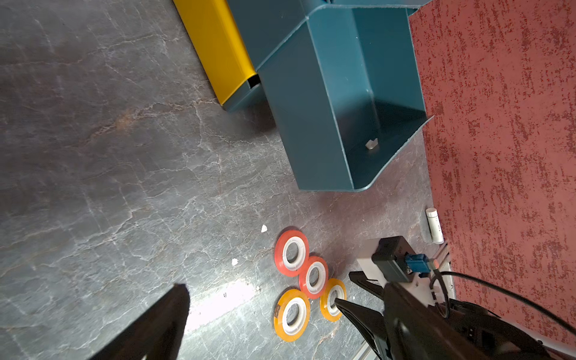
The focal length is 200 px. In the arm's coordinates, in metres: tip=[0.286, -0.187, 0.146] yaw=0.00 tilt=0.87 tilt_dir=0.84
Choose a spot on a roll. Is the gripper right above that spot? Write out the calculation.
Roll: pixel (291, 331)
Where the gripper would land: (200, 249)
Error right in the image ≈ 0.113 m
Error up in the image ≈ -0.106 m
Image right, in the arm's axes = (cos(yaw), sin(yaw)) = (cos(0.00), sin(0.00)) = (1.000, 0.000)
Image up, in the arm's axes = (-sin(yaw), cos(yaw)) = (0.000, 1.000)
Move = error right × image right + error up × image up = 0.113 × (1.000, 0.000) + (-0.106) × (0.000, 1.000) = (0.113, -0.106) m
Goal = tip + move = (0.286, -0.187) + (0.113, -0.106) = (0.399, -0.293) m
Length of the move = √(0.113² + (-0.106)²) = 0.155 m
Lined up (within 0.02 m)? 0.155 ≥ 0.02, so no
